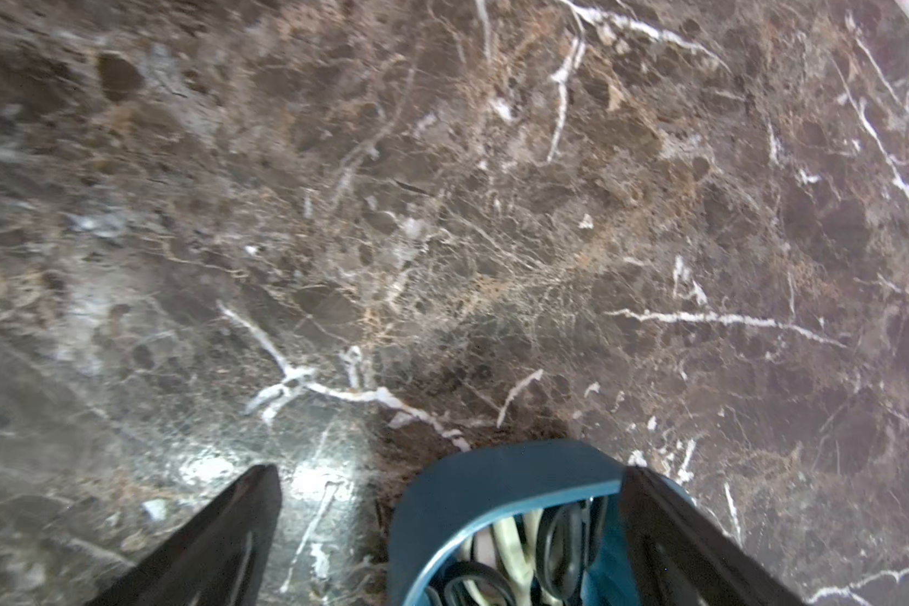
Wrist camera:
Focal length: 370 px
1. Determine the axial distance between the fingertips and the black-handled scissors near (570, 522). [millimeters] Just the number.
63
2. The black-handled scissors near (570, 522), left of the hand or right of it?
right
